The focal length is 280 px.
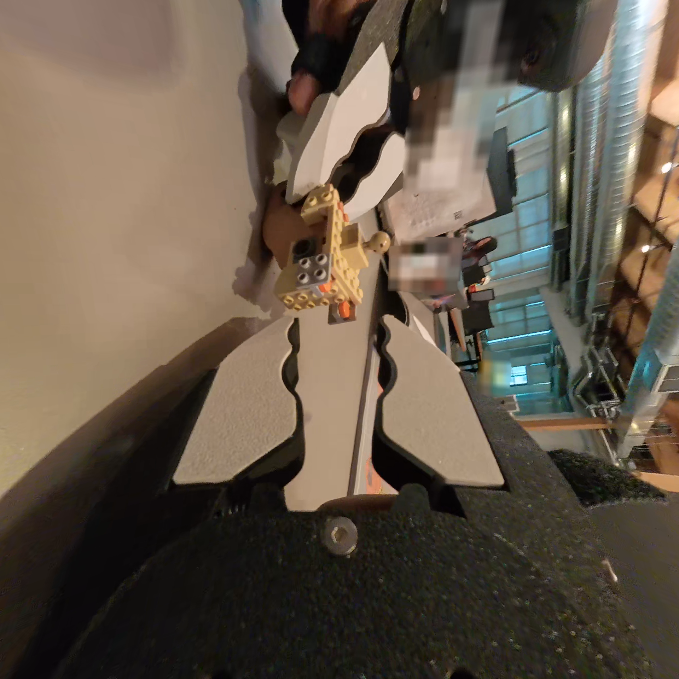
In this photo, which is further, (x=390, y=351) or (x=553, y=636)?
(x=390, y=351)

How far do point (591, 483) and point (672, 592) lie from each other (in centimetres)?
44.1

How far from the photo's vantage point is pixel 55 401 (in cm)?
7.9

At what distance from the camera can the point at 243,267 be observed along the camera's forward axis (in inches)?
6.06

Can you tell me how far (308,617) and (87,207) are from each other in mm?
128

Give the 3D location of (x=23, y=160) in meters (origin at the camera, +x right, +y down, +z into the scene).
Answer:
(-0.092, -0.052, 0.083)

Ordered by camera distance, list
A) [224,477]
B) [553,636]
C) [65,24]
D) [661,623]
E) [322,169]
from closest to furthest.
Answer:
[553,636] < [224,477] < [65,24] < [322,169] < [661,623]

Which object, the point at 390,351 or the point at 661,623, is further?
the point at 661,623

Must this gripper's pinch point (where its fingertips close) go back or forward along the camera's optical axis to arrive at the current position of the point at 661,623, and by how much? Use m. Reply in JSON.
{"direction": "forward", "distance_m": 0.169}

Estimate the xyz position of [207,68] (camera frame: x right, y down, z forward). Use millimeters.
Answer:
(-74, -151, 159)

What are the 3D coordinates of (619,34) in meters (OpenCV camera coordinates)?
(3.031, -3.299, 3.085)

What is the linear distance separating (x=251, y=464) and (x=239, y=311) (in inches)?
3.78

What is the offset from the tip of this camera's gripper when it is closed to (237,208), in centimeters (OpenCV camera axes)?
(-5.7, -6.3, 1.5)

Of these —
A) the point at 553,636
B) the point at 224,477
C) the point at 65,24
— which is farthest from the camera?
the point at 65,24

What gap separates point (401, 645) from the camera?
0.127 feet

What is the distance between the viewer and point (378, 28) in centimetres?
14.4

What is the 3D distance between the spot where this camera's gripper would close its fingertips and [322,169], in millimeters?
85

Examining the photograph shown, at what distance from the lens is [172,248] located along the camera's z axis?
0.119 metres

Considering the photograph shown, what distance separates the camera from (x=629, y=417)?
4.400 metres

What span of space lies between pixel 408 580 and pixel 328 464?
0.149 m

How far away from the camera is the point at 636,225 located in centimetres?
439.8

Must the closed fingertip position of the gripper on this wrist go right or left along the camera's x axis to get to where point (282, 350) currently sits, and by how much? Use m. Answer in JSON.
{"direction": "left", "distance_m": 0.020}

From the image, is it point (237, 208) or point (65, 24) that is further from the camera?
point (237, 208)

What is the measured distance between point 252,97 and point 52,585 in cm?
25.5

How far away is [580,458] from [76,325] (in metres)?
0.190

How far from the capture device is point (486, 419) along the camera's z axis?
0.253 ft

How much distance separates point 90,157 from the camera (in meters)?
0.098
